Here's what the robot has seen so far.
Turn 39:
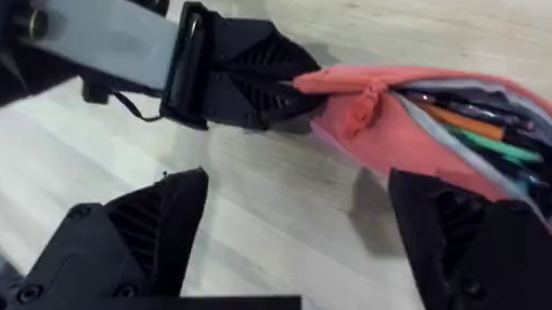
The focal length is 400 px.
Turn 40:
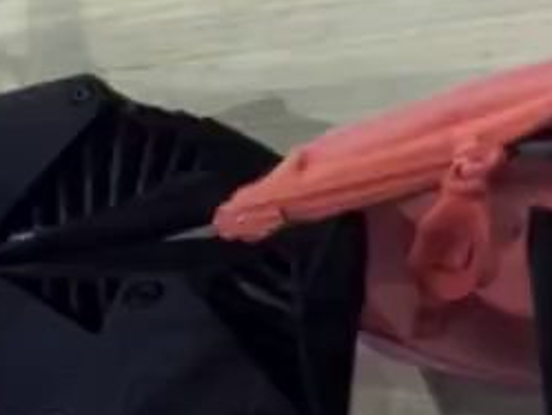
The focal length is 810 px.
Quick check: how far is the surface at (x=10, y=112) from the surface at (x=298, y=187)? 3.2 inches.
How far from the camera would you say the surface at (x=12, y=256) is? 9.2 inches.
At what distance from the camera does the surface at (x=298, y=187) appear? 8.4 inches.
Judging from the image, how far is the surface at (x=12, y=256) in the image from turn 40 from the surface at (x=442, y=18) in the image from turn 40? 6.1 inches.
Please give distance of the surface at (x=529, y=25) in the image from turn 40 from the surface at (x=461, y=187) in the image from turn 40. 3.7 inches.
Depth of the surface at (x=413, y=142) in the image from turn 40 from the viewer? 7.9 inches.
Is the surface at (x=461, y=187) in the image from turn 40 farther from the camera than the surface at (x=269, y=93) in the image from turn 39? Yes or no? No.
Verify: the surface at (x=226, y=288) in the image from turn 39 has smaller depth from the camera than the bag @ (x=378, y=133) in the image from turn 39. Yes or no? No.
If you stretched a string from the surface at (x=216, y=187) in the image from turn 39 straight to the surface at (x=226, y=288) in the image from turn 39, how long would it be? 4.5 inches.
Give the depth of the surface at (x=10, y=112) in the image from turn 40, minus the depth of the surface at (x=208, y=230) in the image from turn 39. -8.9 inches.
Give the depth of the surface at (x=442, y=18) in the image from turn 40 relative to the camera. 10.9 inches.
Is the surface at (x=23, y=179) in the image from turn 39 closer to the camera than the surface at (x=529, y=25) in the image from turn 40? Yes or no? No.
